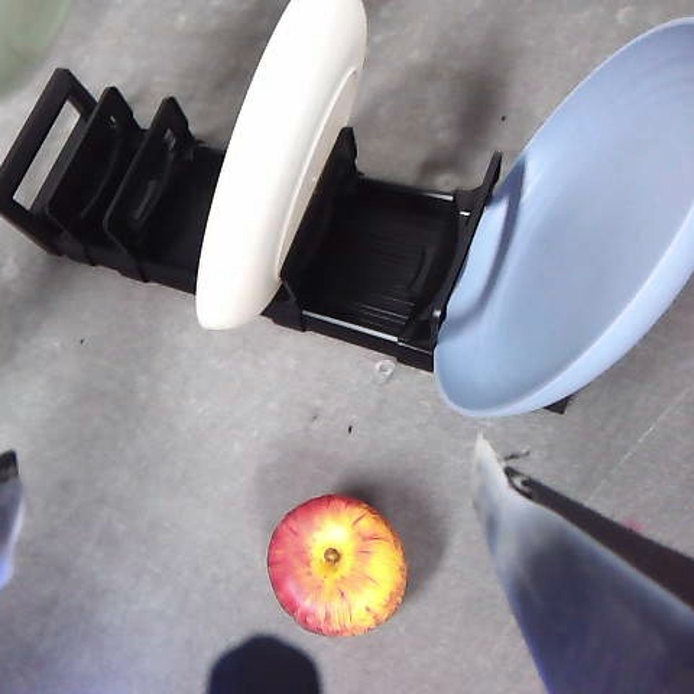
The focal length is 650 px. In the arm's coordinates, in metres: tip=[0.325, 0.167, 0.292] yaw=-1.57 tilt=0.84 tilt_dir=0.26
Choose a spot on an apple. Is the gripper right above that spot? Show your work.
Apple: pixel (337, 566)
Where the gripper would land: (370, 572)
Error right in the picture: about -0.017 m
Error up in the picture: about 0.004 m
Picture right, in the arm's axes = (cos(yaw), sin(yaw)) = (cos(-1.57), sin(-1.57)) = (0.001, -1.000)
Picture up, in the arm's axes = (-sin(yaw), cos(yaw)) = (1.000, 0.001)
Move = error right * picture right + error up * picture up = -0.017 * (0.001, -1.000) + 0.004 * (1.000, 0.001) = (0.004, 0.017) m
New position = tip + move = (0.325, 0.167) + (0.004, 0.017) = (0.329, 0.184) m
Distance to move = sqrt(0.004^2 + 0.017^2) = 0.017 m
Lined up (within 0.02 m)? 0.017 < 0.02, so yes
